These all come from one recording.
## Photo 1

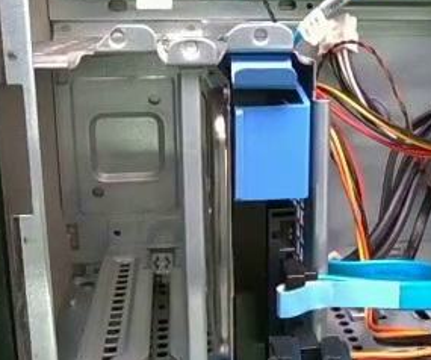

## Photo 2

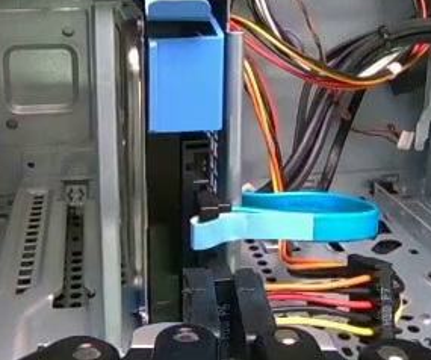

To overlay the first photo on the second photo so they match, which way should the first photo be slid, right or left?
Left

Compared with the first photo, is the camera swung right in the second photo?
Yes

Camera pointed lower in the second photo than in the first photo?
Yes

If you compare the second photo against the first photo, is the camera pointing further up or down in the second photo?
Down

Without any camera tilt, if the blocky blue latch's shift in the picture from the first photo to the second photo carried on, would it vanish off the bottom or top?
Top

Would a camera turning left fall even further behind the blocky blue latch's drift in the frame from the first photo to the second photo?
No

